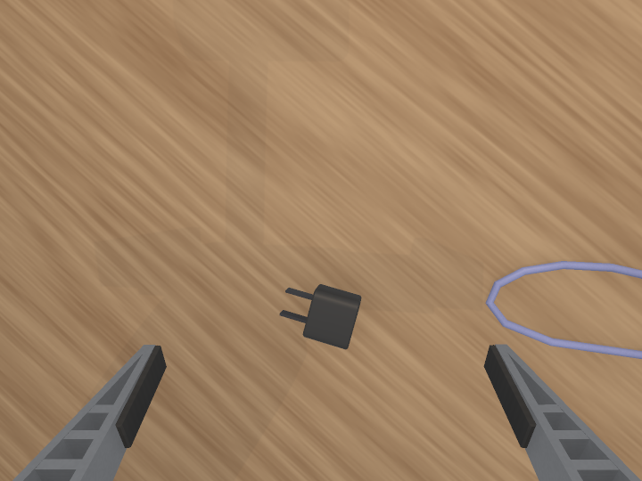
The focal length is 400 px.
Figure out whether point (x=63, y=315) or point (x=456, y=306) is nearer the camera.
Point (x=456, y=306).
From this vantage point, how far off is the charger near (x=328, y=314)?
~19.6 centimetres.
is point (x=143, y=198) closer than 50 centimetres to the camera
Yes.
